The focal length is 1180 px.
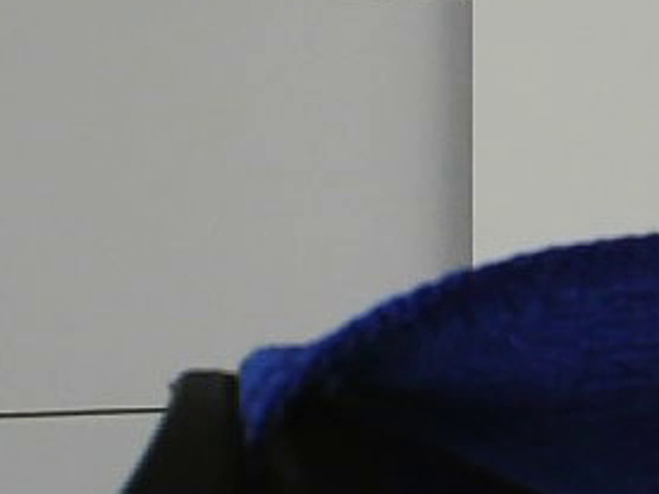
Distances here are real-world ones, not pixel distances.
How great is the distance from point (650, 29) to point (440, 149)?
26.3 centimetres

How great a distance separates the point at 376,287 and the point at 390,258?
30 mm

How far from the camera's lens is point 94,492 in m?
0.990

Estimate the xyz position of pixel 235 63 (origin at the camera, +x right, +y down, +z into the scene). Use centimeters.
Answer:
(-8.5, -16.5, 104.7)

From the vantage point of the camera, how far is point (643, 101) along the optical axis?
0.913m

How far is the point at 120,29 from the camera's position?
1011 millimetres

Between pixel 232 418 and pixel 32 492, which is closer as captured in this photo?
pixel 232 418

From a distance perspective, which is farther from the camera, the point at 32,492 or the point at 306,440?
the point at 32,492

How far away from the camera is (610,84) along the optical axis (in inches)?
37.51

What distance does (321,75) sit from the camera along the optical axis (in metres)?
1.077

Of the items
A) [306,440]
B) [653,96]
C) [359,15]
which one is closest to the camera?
[306,440]

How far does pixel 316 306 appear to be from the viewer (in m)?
1.066

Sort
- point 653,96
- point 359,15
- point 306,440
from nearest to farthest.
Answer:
point 306,440
point 653,96
point 359,15

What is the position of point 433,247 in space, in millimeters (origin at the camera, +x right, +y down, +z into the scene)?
(96, -1, 1108)

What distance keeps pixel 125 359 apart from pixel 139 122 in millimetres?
204

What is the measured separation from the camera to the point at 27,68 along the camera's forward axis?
0.981 meters

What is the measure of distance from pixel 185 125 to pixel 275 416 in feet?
3.082

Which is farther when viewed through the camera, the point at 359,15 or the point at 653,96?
the point at 359,15

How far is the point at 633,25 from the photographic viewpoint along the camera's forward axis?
3.024 ft

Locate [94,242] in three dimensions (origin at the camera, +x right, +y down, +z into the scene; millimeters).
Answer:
(-201, -4, 996)

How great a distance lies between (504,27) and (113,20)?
14.32 inches

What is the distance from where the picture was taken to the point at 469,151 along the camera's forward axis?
1.128 metres

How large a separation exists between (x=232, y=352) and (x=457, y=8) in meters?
0.394
